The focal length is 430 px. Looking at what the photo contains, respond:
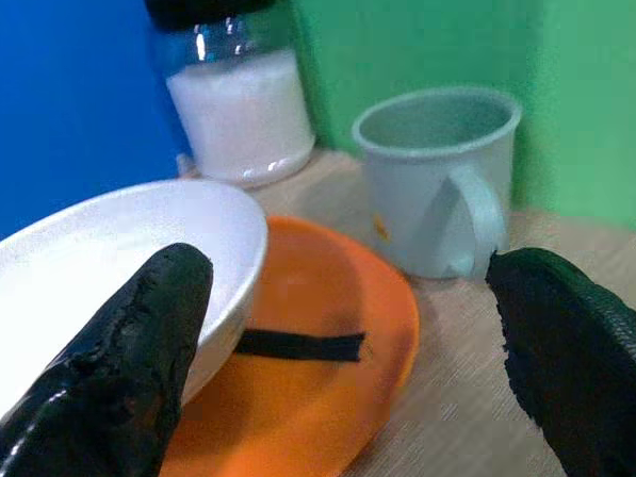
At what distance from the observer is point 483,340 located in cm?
19.6

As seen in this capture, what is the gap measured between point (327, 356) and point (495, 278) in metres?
0.12

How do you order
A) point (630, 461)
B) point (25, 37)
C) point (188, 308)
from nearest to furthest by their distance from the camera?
1. point (630, 461)
2. point (188, 308)
3. point (25, 37)

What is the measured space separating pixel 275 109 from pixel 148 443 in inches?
11.80

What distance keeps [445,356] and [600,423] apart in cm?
12.9

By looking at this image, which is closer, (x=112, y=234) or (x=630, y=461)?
(x=630, y=461)

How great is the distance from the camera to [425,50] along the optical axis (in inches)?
10.63

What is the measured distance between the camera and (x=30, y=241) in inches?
8.87

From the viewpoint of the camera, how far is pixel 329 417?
17.2cm

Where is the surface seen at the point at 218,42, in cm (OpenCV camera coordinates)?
(-7.1, -14.1, 30.7)

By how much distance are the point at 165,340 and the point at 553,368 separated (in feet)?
0.22

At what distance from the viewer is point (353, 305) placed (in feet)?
0.72

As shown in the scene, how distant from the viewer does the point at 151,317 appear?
0.07 meters

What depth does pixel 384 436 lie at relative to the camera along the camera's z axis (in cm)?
17.0

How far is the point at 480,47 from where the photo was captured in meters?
0.24

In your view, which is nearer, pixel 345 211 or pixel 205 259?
pixel 205 259

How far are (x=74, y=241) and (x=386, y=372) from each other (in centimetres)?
17.6

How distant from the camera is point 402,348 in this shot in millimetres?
188

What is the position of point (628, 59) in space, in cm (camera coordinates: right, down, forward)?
(14.0, -8.1, 19.2)

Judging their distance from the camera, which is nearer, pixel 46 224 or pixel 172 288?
pixel 172 288

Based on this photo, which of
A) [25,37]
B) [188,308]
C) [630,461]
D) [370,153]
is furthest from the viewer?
[25,37]

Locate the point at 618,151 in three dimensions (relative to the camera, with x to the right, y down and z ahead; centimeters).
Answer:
(14.9, -4.3, 21.2)

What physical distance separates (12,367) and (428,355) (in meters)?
0.19
